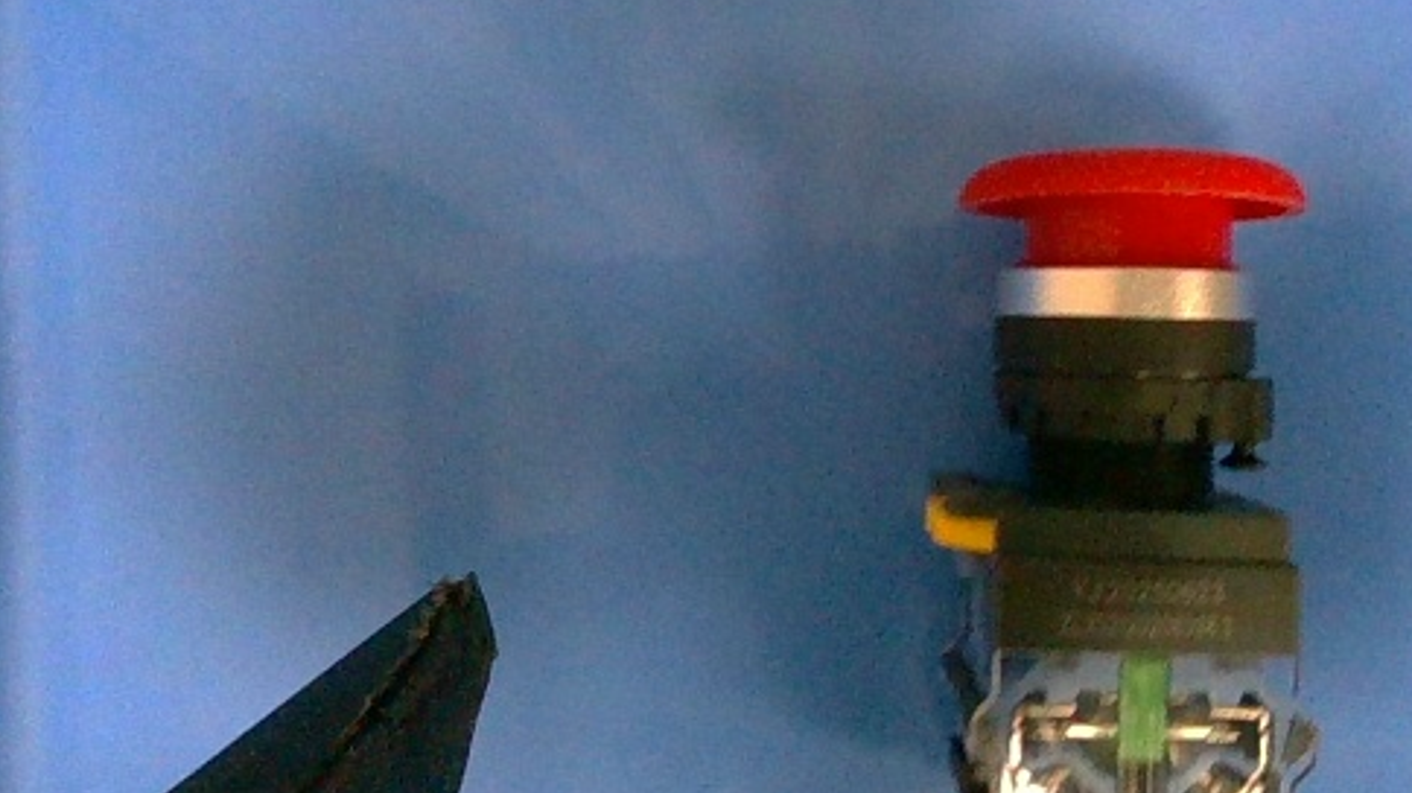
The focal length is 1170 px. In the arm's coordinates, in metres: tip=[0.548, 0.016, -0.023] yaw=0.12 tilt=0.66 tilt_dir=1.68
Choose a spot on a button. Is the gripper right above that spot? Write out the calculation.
Button: at (1130, 508)
Where the gripper would land: (888, 565)
Offset right in the image ≈ 0.022 m
Offset up in the image ≈ 0.008 m
Image right, in the arm's axes = (cos(yaw), sin(yaw)) = (cos(0.12), sin(0.12)) = (0.993, 0.120)
Image up, in the arm's axes = (-sin(yaw), cos(yaw)) = (-0.120, 0.993)
Move = offset right · image right + offset up · image up = 0.022 · (0.993, 0.120) + 0.008 · (-0.120, 0.993) = (0.021, 0.011) m
New position = tip + move = (0.548, 0.016) + (0.021, 0.011) = (0.569, 0.027) m
Length of the move = √(0.021² + 0.011²) = 0.024 m
Lined up (within 0.02 m)? 0.024 ≥ 0.02, so no
